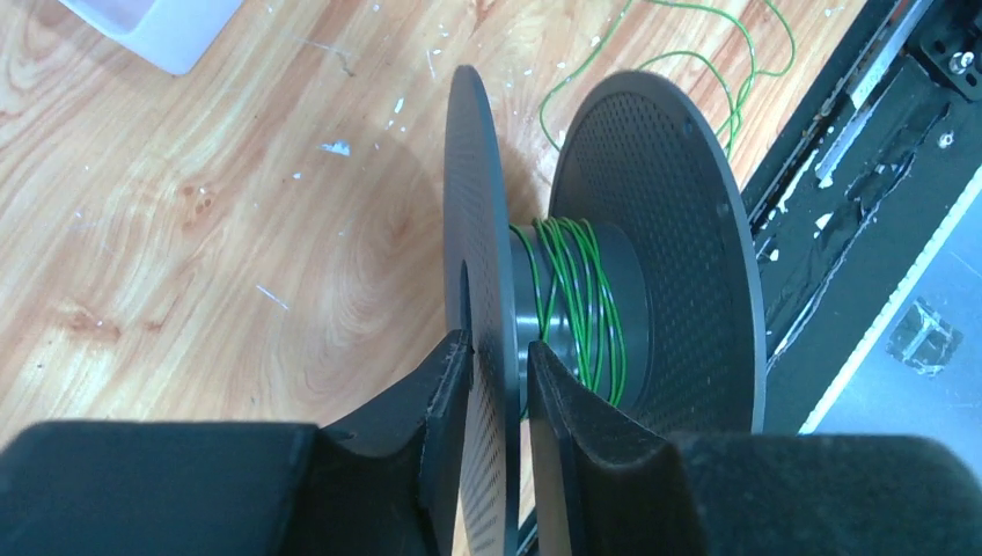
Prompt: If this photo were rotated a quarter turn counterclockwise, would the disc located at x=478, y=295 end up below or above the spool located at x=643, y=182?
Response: below

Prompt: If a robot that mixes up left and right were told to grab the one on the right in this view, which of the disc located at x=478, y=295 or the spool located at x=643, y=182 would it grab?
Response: the disc

